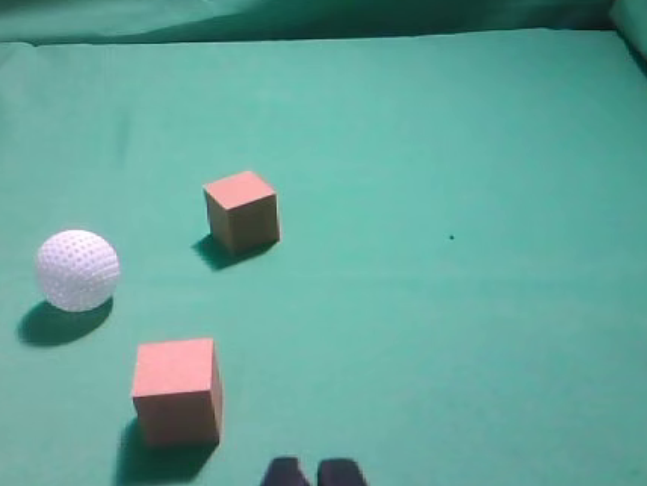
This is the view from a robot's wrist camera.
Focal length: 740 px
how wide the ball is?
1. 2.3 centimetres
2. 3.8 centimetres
2
